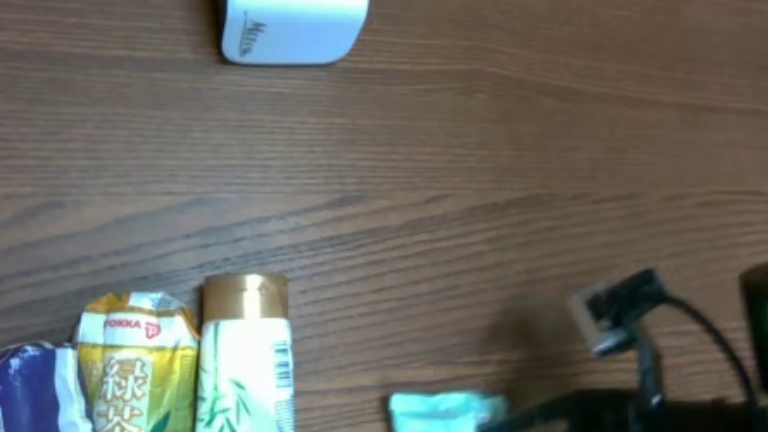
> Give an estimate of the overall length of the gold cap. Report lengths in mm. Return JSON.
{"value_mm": 47}
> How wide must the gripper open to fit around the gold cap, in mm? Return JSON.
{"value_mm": 24}
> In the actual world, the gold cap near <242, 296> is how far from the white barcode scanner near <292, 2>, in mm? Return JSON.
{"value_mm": 175}
